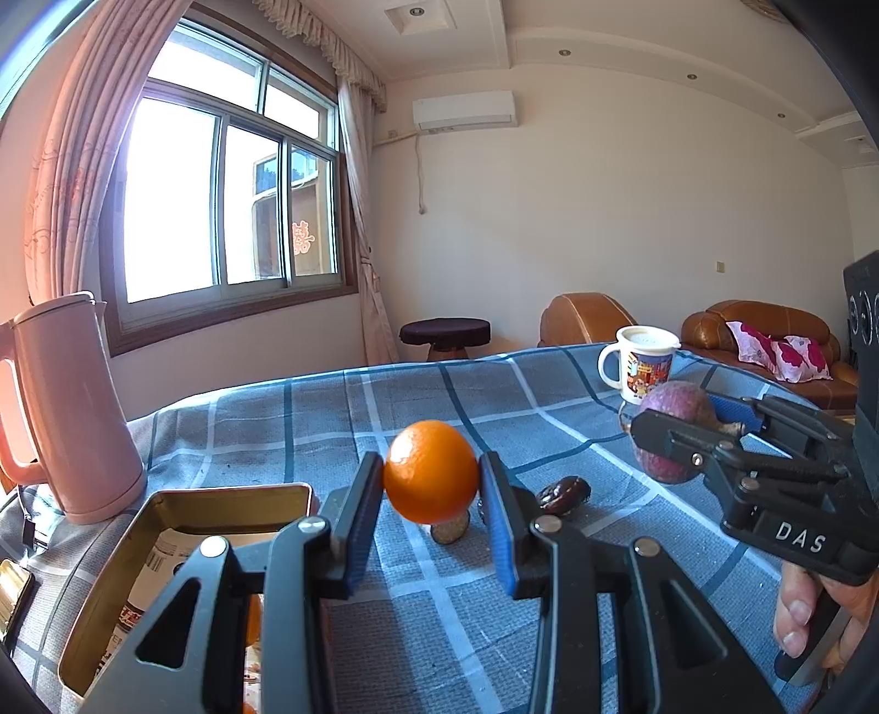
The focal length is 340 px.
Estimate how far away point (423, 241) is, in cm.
244.5
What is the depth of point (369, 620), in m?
0.16
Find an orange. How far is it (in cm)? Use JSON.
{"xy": [432, 469], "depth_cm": 10.6}
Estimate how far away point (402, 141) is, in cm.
222.1
